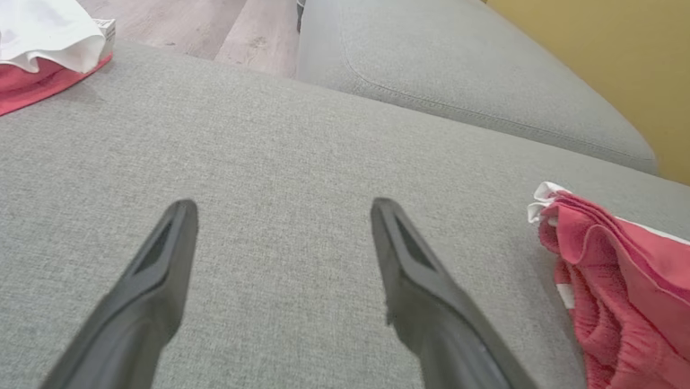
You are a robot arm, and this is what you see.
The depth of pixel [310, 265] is 9.4 in.
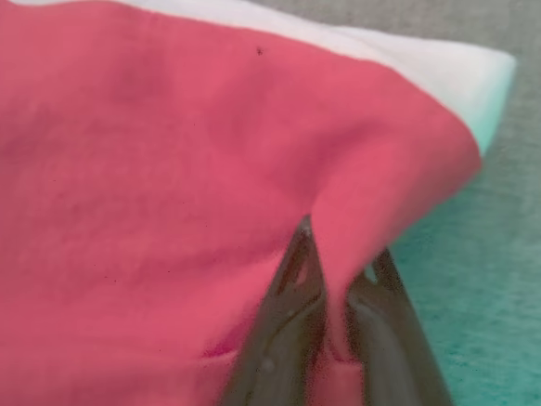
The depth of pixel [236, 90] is 4.5 in.
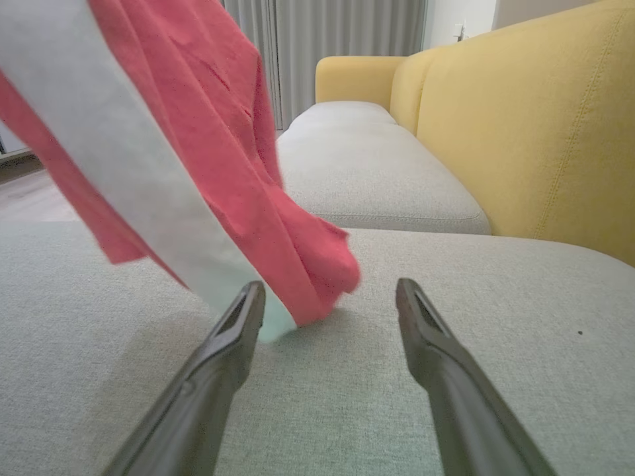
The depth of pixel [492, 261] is 13.7 in.
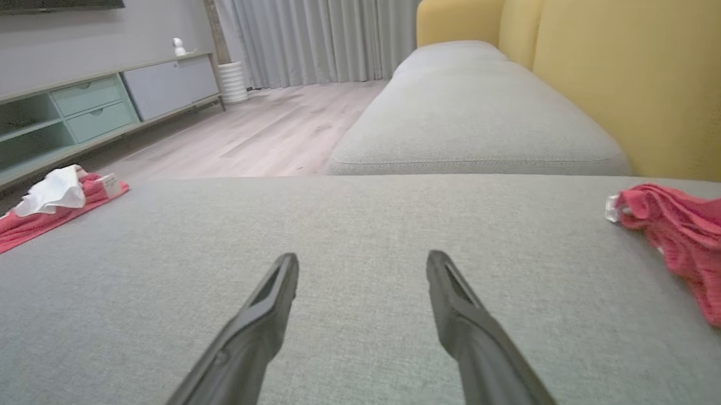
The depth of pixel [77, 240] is 14.5 in.
